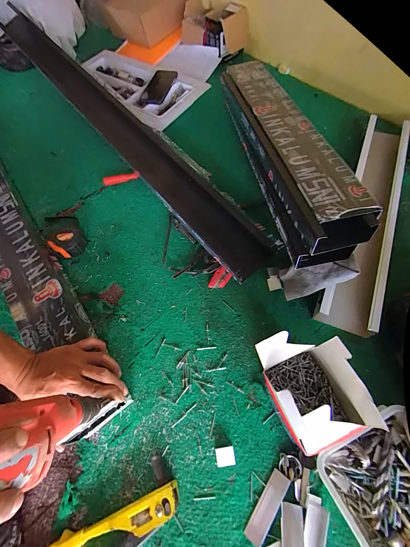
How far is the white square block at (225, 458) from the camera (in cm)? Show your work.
Edges: (223, 447), (226, 467)
Actual size ≈ 3.3 cm
Size in pixels = √((226 − 223)² + (467 − 447)²) = 20 px
Focal length ≈ 250 px
Depth = focal length × actual size / size in pixels = 250 × 3.3 / 20 = 41.2 cm
